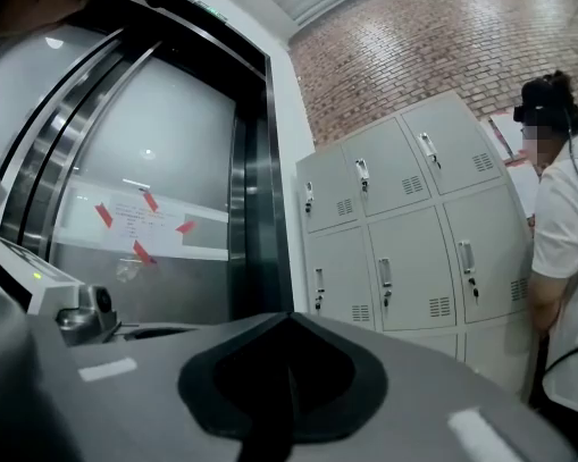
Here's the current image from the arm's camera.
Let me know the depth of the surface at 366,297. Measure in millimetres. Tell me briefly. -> Roughly 597 mm from the viewpoint.
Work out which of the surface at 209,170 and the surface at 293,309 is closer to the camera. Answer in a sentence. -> The surface at 293,309 is in front.
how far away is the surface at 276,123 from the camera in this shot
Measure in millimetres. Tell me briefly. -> Somewhere near 961 mm.
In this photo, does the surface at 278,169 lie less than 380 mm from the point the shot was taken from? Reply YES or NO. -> NO
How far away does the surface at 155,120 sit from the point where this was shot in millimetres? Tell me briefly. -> Maybe 613 mm.
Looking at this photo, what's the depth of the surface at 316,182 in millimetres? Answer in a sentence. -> Its depth is about 848 mm.
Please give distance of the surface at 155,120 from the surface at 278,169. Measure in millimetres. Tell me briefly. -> About 670 mm apart.
